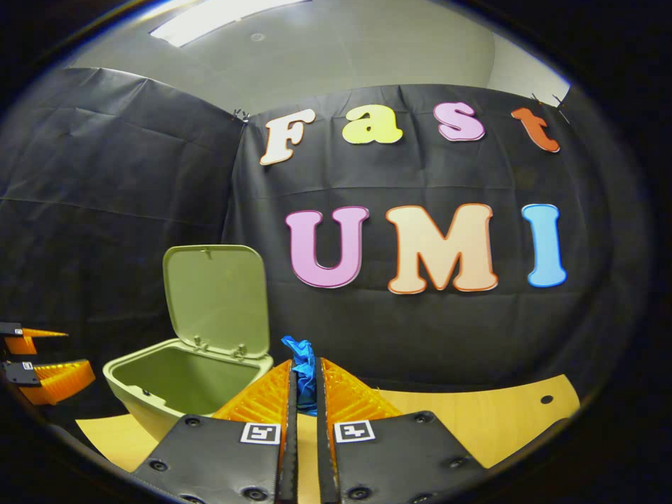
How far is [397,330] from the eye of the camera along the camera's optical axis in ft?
2.242

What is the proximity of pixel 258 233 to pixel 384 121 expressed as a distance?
2.531 ft

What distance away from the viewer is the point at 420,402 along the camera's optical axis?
1.564 ft

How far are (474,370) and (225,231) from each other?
1205mm

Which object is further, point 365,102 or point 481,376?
point 365,102

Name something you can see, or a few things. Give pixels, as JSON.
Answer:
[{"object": "cloth", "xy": [100, 174]}, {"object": "table", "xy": [491, 423]}]

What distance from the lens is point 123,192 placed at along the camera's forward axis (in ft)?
2.131

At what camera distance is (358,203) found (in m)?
0.810

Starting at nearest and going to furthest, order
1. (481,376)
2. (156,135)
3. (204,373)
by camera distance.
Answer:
1. (204,373)
2. (481,376)
3. (156,135)

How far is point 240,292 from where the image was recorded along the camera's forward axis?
11.05 inches

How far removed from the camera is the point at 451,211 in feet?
2.261

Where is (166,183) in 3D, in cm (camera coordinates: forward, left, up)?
(75.3, 68.5, 35.3)

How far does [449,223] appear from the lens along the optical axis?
68.5 centimetres

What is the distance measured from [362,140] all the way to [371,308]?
2.419 feet

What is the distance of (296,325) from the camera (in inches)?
31.65

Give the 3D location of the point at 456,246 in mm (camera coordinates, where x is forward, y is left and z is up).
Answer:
(665, -377, 29)

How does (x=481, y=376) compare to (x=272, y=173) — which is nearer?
(x=481, y=376)

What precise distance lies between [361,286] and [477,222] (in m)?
0.457
